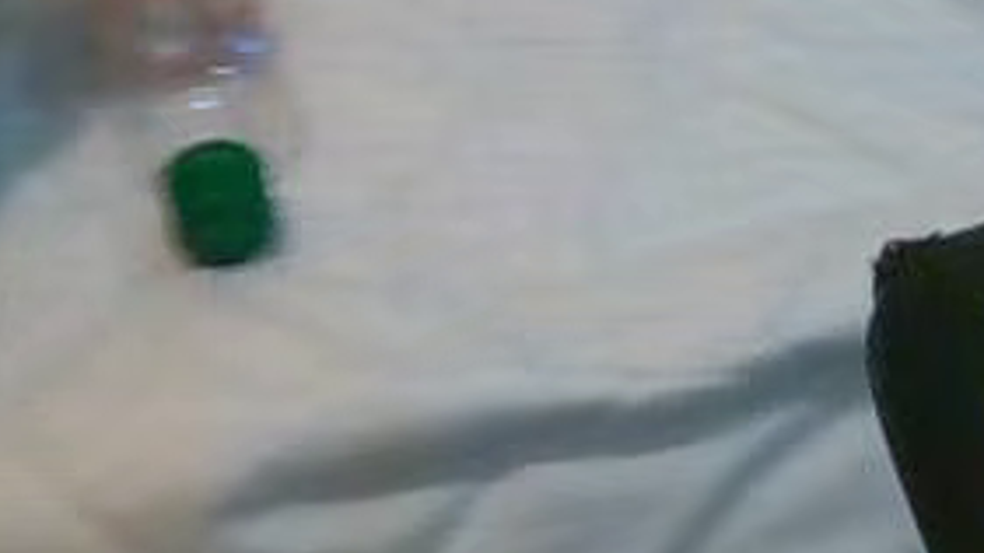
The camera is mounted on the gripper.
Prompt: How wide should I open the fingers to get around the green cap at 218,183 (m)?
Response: 0.026 m

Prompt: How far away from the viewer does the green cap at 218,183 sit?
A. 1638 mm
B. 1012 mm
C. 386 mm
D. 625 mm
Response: C

